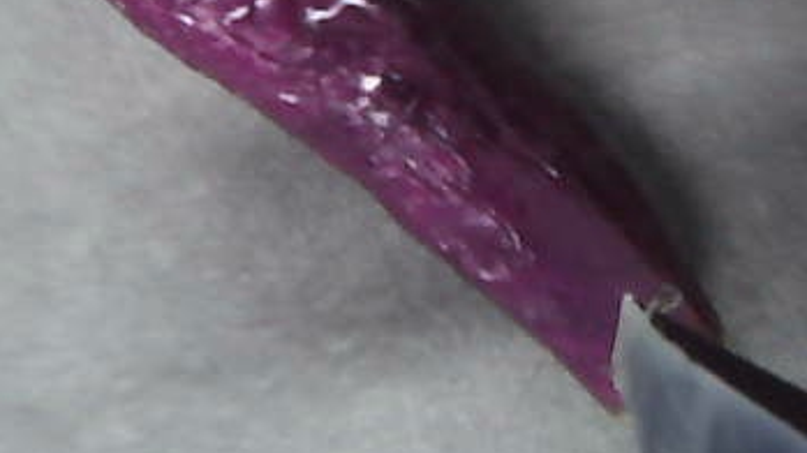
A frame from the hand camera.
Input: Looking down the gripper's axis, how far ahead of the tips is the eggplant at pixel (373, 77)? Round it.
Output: Estimated 5 cm.
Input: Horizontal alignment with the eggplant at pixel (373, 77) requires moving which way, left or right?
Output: My answer: right.
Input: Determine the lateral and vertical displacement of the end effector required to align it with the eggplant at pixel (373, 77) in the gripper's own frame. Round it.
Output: Go 1 cm right and 2 cm up.
